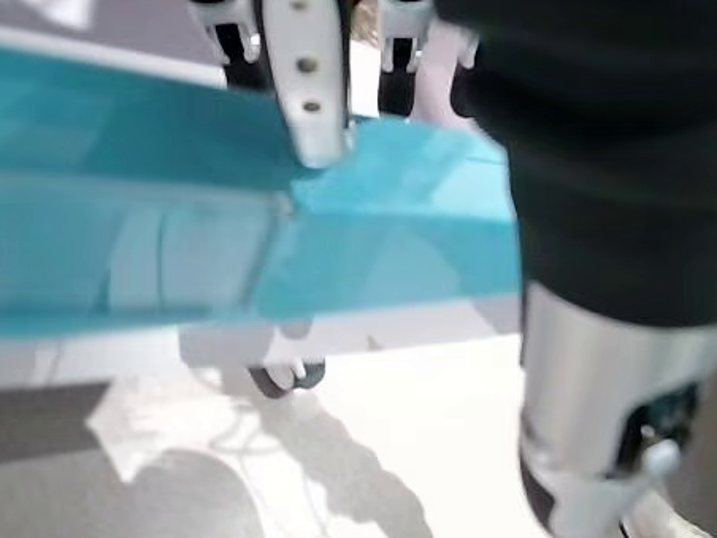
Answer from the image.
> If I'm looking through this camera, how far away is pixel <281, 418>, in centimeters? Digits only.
64.2
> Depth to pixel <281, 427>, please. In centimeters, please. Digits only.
63.5
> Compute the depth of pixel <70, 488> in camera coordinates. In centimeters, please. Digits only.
50.9
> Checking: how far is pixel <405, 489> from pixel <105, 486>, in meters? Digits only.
0.371
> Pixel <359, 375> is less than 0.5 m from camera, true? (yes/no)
No.
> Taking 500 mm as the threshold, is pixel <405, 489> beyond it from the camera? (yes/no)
Yes.
